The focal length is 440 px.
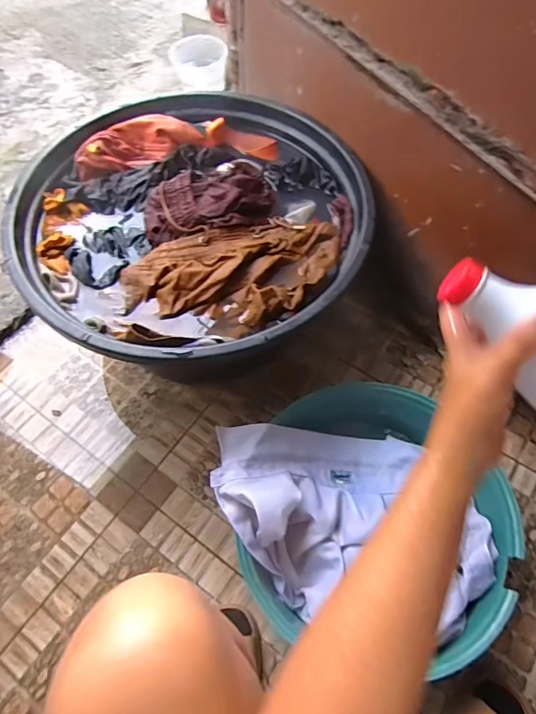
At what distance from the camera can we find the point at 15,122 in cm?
113.1

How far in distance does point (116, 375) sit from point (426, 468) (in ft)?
2.115

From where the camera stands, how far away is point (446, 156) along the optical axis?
1.934 feet

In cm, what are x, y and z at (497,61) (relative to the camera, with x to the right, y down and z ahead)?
(24.7, -31.8, 47.3)

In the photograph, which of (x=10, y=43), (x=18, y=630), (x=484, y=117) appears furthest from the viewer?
(x=10, y=43)

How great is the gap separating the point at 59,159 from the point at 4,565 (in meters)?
0.655

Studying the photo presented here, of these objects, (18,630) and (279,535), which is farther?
(18,630)

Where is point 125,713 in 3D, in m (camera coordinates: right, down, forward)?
(-0.073, 0.183, 0.225)

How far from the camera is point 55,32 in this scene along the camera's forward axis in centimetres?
138.6

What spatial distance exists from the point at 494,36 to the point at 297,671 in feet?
1.973

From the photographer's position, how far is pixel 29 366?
82.4 cm

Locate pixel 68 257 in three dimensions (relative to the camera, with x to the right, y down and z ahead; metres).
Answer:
(-0.308, -0.154, 0.677)

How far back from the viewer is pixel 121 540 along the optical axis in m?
0.683

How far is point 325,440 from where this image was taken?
2.259ft

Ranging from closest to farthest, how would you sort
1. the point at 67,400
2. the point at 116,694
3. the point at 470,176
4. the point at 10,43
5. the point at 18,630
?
the point at 116,694, the point at 470,176, the point at 18,630, the point at 67,400, the point at 10,43

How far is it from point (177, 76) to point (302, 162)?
0.637 meters

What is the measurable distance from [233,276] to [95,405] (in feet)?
1.181

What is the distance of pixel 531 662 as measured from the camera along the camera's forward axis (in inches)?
23.56

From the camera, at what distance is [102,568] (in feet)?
2.165

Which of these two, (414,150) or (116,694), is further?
(414,150)

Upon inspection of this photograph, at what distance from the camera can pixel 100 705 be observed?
222mm

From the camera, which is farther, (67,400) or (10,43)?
(10,43)

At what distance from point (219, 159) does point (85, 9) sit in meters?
1.182
